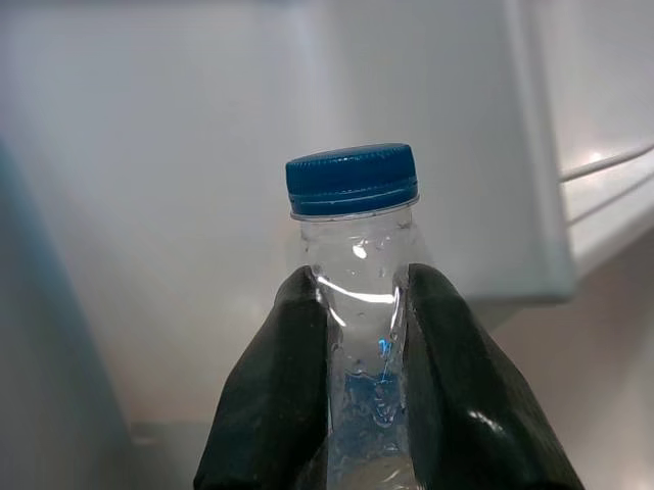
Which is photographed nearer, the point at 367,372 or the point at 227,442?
the point at 227,442

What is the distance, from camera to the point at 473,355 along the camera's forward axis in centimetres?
6.5

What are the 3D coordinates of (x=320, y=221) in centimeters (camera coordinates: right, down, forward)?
(-0.2, -0.5, 8.7)

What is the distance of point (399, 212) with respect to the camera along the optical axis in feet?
0.296

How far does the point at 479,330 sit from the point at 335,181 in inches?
1.52

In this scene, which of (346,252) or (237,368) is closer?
(237,368)

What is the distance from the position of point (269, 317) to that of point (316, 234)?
0.071 ft

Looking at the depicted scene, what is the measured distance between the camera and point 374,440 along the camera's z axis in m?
0.088

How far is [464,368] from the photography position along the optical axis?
0.063 metres

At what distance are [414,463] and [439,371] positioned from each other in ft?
0.102

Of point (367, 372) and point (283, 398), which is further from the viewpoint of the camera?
point (367, 372)

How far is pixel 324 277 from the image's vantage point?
90 mm

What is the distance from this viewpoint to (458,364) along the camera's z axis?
0.209 ft

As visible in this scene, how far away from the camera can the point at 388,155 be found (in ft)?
0.275

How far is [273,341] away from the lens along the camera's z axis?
7.0 centimetres

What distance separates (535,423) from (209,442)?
0.046m

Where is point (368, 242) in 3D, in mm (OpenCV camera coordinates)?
(8, -1, 90)

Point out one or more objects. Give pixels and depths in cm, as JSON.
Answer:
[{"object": "blue cap", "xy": [354, 179], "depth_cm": 8.2}]
